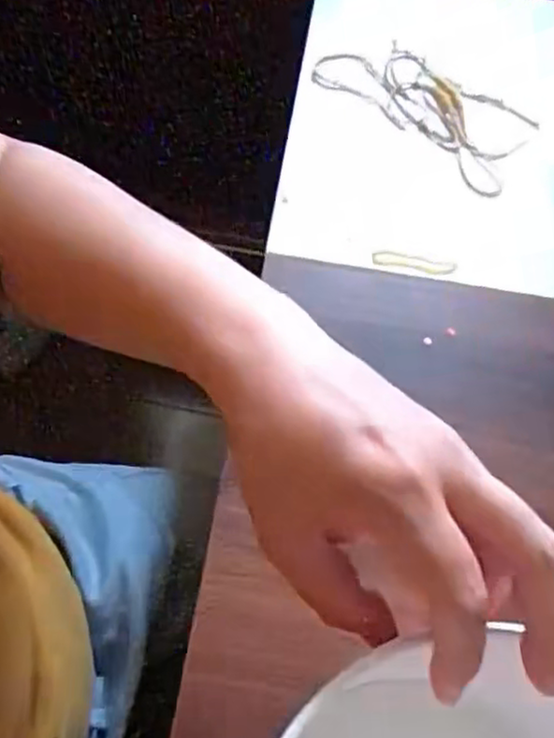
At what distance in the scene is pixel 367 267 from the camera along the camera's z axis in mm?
441

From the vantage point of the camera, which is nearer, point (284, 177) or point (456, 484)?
point (456, 484)

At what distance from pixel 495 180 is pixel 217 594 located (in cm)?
32.3

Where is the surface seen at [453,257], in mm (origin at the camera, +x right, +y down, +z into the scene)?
(114, -72, 448)

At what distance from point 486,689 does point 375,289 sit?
252 millimetres

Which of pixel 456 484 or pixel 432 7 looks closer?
pixel 456 484

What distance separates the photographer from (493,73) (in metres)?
0.67

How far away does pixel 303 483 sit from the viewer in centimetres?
22.9

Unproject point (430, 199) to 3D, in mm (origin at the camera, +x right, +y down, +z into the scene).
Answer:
(101, -112, 456)

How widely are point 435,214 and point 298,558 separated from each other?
28.9 centimetres

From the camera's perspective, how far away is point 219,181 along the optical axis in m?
0.54

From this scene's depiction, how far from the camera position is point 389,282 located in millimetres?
434

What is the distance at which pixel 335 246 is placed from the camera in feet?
1.45

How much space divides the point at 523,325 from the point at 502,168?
12.4cm

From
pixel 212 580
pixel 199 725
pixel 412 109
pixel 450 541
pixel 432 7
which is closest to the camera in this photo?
pixel 450 541

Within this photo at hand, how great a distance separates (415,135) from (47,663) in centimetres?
43.1

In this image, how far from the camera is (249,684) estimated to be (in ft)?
1.10

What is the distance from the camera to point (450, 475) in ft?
0.69

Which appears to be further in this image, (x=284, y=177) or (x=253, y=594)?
(x=284, y=177)

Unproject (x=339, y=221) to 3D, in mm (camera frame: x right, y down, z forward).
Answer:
(41, -97, 450)

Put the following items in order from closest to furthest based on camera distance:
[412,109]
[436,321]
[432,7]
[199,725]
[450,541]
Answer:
[450,541], [199,725], [436,321], [412,109], [432,7]

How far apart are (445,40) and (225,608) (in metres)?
0.54

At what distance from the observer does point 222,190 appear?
1.783 feet
